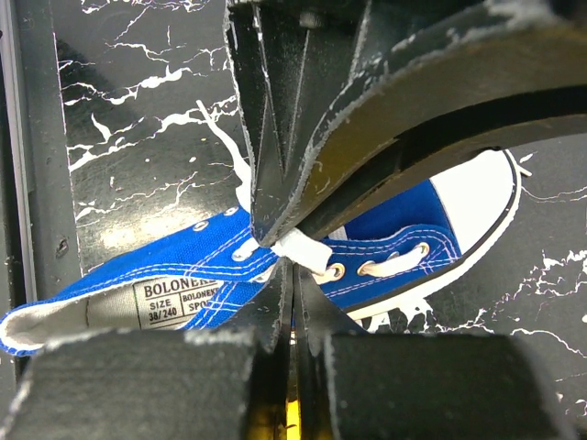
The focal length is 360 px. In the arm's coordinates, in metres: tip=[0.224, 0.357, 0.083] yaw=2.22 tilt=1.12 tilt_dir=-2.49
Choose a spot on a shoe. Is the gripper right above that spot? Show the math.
Shoe: at (453, 217)
Spot straight below the gripper: (292, 270)
Error right in the image ≈ 0.080 m
Error up in the image ≈ 0.028 m
Image right, in the arm's axes = (cos(yaw), sin(yaw)) = (cos(2.22), sin(2.22)) = (-0.605, 0.797)
Image up, in the arm's axes = (-sin(yaw), cos(yaw)) = (-0.797, -0.605)
Move = error right * image right + error up * image up = 0.080 * (-0.605, 0.797) + 0.028 * (-0.797, -0.605) = (-0.071, 0.047) m
New position = tip + move = (0.224, 0.357) + (-0.071, 0.047) = (0.153, 0.404) m
Length of the move = sqrt((-0.071)^2 + 0.047^2) = 0.085 m
Lined up (within 0.02 m)? 0.085 >= 0.02, so no
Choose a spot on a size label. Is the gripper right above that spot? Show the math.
Size label: at (168, 302)
Spot straight below the gripper: (292, 270)
Error right in the image ≈ -0.070 m
Error up in the image ≈ -0.011 m
Image right, in the arm's axes = (cos(yaw), sin(yaw)) = (cos(2.22), sin(2.22)) = (-0.605, 0.797)
Image up, in the arm's axes = (-sin(yaw), cos(yaw)) = (-0.797, -0.605)
Move = error right * image right + error up * image up = -0.070 * (-0.605, 0.797) + (-0.011) * (-0.797, -0.605) = (0.051, -0.049) m
New position = tip + move = (0.224, 0.357) + (0.051, -0.049) = (0.275, 0.308) m
Length of the move = sqrt(0.051^2 + (-0.049)^2) = 0.071 m
Lined up (within 0.02 m)? 0.071 >= 0.02, so no
